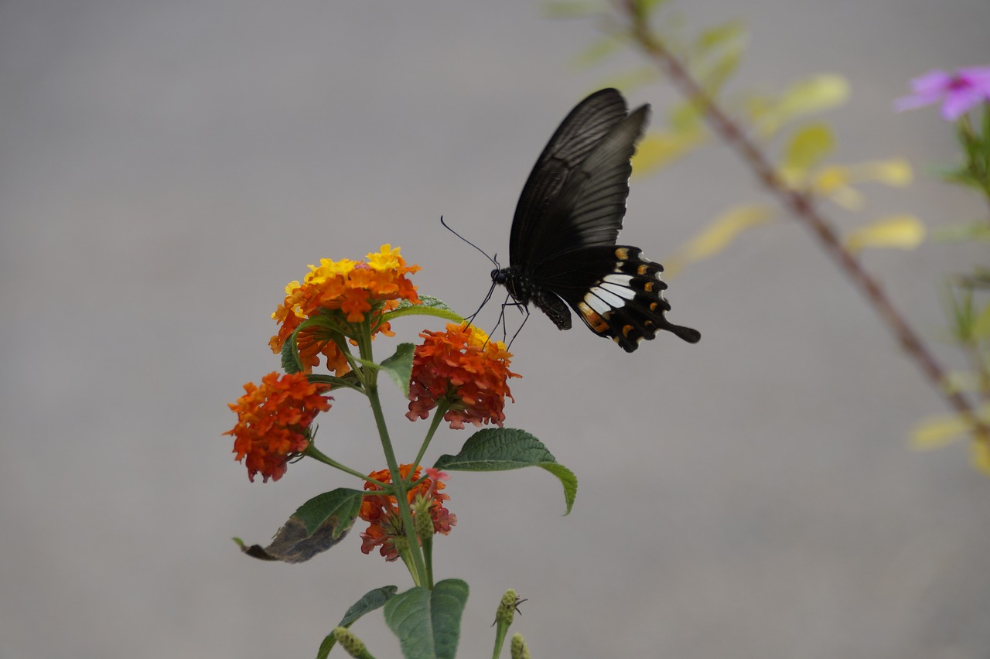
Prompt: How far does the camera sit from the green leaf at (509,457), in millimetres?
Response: About 249mm.

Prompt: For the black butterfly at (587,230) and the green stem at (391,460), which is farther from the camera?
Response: The black butterfly.

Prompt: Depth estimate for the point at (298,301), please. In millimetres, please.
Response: Close to 249mm.

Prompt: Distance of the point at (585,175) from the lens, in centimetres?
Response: It's roughly 30.4cm from the lens.

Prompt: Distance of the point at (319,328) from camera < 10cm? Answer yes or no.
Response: No

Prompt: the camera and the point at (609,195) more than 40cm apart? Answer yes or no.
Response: No

